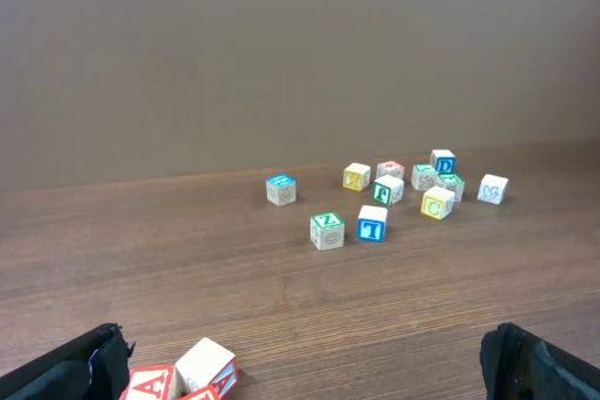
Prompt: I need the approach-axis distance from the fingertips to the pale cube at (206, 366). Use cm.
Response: About 11.2 centimeters along the axis.

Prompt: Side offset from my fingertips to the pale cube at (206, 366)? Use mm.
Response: Estimate: 71 millimeters to the left.

